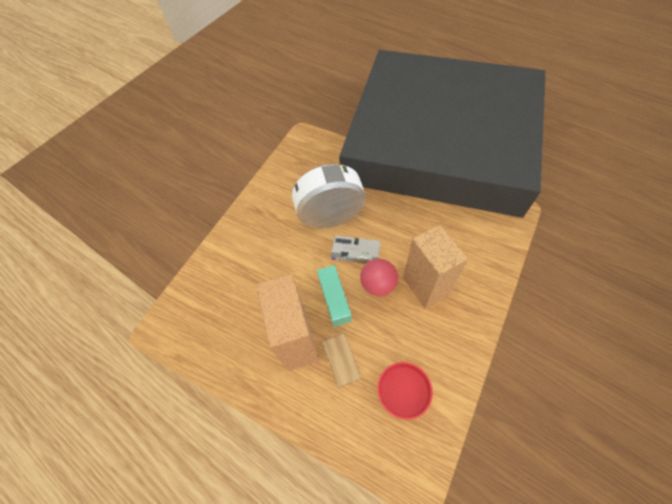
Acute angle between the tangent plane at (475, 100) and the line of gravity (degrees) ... 90
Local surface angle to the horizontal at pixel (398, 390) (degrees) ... 0
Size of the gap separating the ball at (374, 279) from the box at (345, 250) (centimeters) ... 0.6
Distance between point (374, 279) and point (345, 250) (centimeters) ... 6.6
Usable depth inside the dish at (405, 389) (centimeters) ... 0.8
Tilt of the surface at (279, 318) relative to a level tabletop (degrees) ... 0
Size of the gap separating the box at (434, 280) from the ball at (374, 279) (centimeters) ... 0.9
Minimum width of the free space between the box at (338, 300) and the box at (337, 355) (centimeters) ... 1.2
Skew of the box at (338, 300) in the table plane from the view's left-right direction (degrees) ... 73
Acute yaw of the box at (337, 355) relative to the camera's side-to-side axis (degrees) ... 69
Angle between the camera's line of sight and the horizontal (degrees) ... 61
